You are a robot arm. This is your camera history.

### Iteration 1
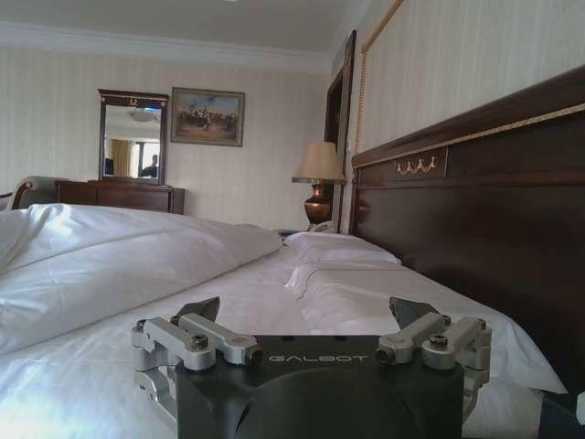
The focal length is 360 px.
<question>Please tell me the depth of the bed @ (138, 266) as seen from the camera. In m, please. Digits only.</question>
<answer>0.99</answer>

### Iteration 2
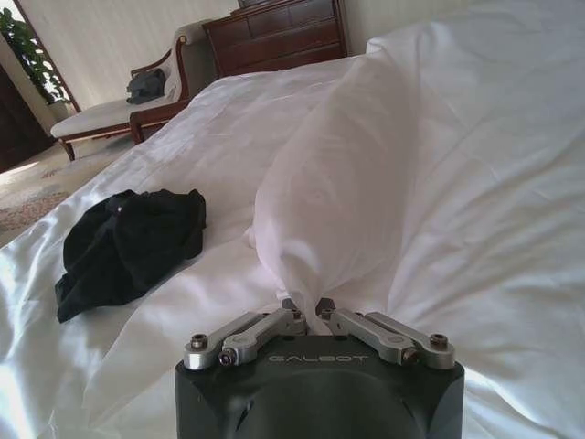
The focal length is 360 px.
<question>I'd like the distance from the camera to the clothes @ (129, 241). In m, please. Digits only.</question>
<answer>0.58</answer>
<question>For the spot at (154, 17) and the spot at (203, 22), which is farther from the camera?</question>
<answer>spot at (154, 17)</answer>
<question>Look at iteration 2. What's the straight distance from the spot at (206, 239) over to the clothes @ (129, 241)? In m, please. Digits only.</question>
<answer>0.12</answer>

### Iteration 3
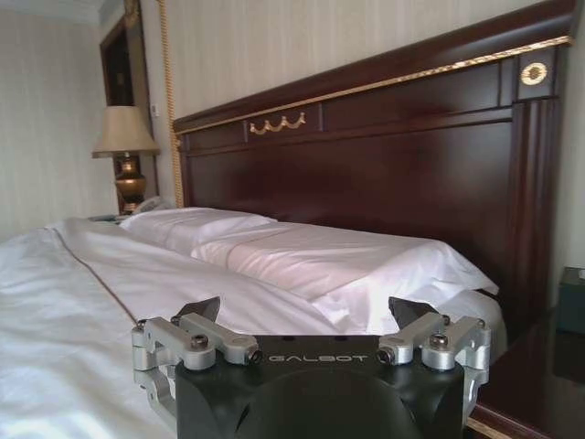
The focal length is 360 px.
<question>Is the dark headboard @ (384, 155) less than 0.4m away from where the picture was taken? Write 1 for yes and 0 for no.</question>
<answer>0</answer>
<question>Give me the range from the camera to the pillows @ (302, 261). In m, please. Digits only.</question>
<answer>0.81</answer>

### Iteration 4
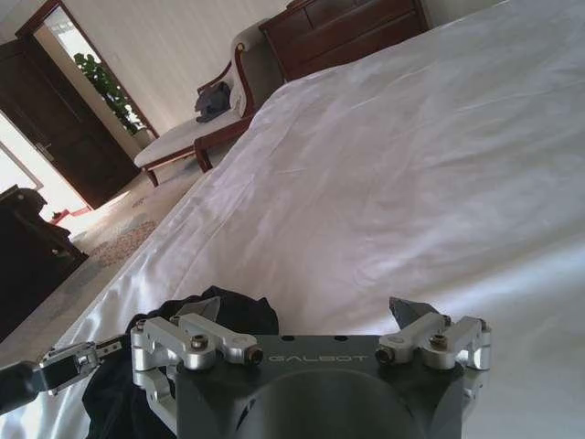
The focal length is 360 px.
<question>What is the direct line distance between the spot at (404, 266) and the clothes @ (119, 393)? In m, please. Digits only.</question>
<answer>0.36</answer>
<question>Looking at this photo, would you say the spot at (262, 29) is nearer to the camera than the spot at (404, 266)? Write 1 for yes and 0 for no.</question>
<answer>0</answer>
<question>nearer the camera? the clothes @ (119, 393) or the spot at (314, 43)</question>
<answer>clothes @ (119, 393)</answer>
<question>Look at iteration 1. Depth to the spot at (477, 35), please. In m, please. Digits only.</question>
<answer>1.15</answer>
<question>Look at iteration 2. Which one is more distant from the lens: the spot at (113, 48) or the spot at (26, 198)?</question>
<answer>spot at (113, 48)</answer>

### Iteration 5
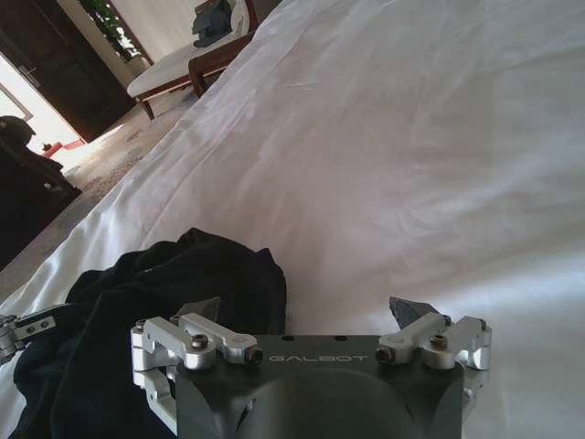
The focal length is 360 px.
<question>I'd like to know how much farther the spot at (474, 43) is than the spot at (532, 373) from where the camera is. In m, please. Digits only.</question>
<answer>0.25</answer>
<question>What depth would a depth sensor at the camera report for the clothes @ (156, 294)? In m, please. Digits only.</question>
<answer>0.30</answer>
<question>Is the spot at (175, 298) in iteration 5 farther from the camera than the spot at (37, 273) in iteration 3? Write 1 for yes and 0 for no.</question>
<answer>0</answer>
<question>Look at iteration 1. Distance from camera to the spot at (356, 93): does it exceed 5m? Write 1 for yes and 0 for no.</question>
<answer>0</answer>
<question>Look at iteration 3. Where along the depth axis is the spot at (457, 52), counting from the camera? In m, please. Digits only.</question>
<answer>0.87</answer>
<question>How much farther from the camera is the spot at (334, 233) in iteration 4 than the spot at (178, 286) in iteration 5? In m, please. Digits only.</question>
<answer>0.24</answer>
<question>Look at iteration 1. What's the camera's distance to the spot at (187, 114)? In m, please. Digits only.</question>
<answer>4.01</answer>
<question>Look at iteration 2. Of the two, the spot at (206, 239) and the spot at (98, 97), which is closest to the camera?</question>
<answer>spot at (206, 239)</answer>
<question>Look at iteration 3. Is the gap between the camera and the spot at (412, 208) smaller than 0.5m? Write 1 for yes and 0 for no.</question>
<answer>0</answer>
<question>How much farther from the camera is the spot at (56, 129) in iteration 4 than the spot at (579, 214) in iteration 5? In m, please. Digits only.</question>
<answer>4.16</answer>
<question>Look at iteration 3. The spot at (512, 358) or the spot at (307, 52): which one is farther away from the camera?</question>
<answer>spot at (307, 52)</answer>
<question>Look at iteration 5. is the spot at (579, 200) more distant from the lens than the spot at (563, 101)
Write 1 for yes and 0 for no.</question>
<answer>0</answer>
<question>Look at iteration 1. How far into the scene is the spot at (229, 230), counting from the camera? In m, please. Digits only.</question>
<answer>1.43</answer>
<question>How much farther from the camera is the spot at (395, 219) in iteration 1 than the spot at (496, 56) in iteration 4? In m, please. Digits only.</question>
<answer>0.92</answer>
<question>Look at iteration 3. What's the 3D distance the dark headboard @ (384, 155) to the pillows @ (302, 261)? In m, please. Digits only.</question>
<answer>0.49</answer>
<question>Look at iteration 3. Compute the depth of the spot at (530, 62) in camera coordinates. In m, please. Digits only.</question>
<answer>0.75</answer>
